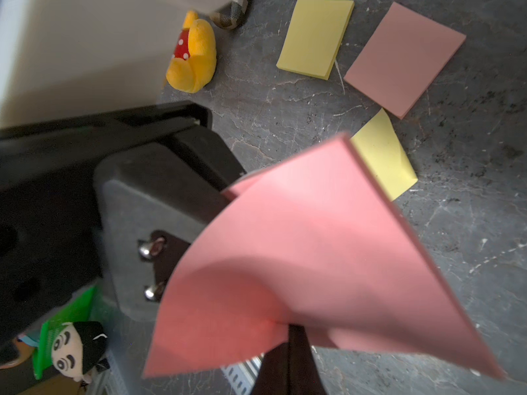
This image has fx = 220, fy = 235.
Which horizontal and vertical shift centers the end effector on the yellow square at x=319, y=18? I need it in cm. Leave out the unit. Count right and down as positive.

+3.0, -14.8

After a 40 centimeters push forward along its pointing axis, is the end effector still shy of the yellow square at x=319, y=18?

No

